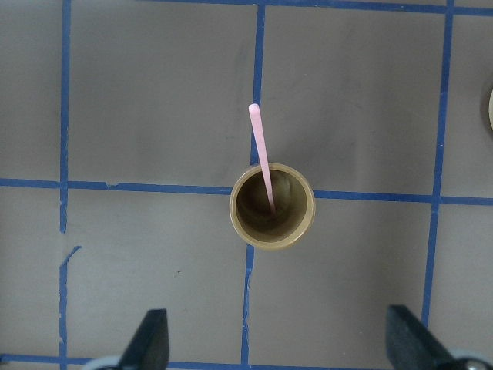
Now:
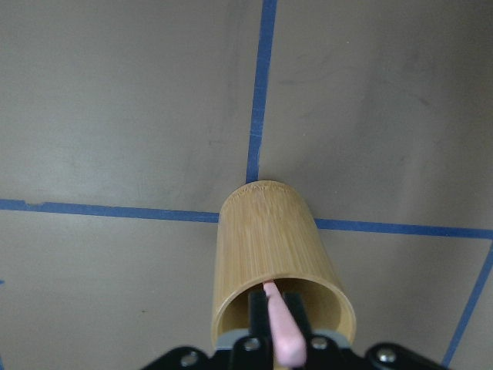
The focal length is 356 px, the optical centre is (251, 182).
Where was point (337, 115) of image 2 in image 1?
[305, 117]
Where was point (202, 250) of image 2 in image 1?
[222, 217]
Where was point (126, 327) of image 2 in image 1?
[164, 287]
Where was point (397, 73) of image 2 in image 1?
[338, 90]
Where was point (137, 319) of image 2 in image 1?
[173, 279]
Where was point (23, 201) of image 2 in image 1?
[104, 182]
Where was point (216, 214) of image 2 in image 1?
[231, 188]
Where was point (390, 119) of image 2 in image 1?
[339, 118]
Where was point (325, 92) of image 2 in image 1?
[296, 103]
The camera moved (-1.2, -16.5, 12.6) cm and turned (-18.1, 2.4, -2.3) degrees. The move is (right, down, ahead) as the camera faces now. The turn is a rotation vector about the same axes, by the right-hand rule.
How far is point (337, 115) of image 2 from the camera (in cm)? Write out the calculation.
In image 1: (305, 117)
Lens distortion: small
Without the rotation = (305, 117) rotated by (18.1, -2.4, 2.3) degrees = (300, -8)
Shift in y = -8 - 115 = -123 px
Pixels from centre = -8 - 182 = -190 px
Depth = (focal length * move down - pixels from centre * move ahead) / shift = (356 * (-16.5) - (-190) * 12.6) / (-123) = (-5874 - (-2394)) / (-123) = -3480 / (-123) = 28.3 cm
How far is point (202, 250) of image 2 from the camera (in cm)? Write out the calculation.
In image 1: (222, 217)
Lens distortion: small
Without the rotation = (222, 217) rotated by (18.1, -2.4, 2.3) degrees = (207, 102)
Shift in y = 102 - 250 = -148 px
Pixels from centre = 102 - 182 = -80 px
Depth = (focal length * move down - pixels from centre * move ahead) / shift = (356 * (-16.5) - (-80) * 12.6) / (-148) = (-5874 - (-1008)) / (-148) = -4866 / (-148) = 32.9 cm
